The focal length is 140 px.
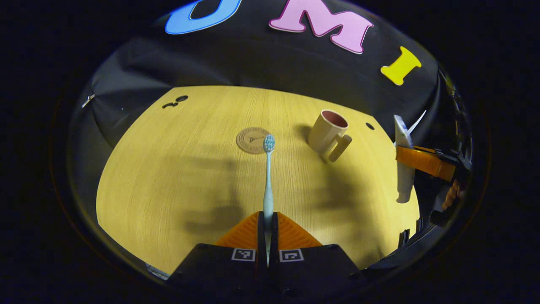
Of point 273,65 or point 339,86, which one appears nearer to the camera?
point 273,65

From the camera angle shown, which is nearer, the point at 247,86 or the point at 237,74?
the point at 237,74

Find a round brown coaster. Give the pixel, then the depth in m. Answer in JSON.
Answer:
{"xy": [252, 139], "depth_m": 0.329}

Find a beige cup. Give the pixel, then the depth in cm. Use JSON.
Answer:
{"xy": [327, 133], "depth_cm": 29.1}

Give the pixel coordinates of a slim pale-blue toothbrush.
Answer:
(268, 177)

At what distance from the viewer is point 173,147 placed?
0.27m

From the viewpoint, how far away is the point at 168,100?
1.294 ft

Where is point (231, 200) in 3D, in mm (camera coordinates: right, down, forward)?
(-69, 93, 225)

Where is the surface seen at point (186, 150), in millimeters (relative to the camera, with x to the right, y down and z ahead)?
(-195, -11, 275)

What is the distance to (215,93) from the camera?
458 millimetres

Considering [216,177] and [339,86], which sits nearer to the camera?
[216,177]

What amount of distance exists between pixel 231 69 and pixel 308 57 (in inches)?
11.90

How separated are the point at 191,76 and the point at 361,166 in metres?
0.75

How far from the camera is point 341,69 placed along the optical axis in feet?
1.25

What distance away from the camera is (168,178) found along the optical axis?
0.725 ft

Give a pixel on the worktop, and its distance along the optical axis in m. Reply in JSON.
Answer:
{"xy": [168, 168], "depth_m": 0.235}

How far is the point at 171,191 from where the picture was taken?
0.676 ft

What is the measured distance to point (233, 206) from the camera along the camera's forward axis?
0.714 feet

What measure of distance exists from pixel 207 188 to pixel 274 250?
202 mm

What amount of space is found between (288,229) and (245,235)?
3.7 centimetres

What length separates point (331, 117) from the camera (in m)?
0.33
